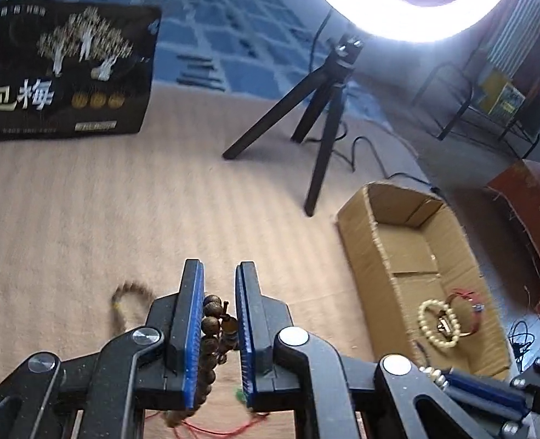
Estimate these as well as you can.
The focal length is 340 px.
Of the two, point (x=392, y=212) and point (x=500, y=210), which is closest to the camera?
Answer:
point (x=392, y=212)
How much distance separates the camera from point (x=49, y=364)? Give it in centimetres. A rough figure will do. Just the number.
Answer:
6
is the camera less than 300 centimetres away from point (x=494, y=97)
Reply YES or NO.
Answer:
YES
Tell me: point (x=72, y=179) or point (x=478, y=260), which is nearer the camera?
Answer:
point (x=72, y=179)
What distance is point (x=308, y=435) from the camera at? Give it in centimetres. A rough figure will do. Just the number.
Answer:
6
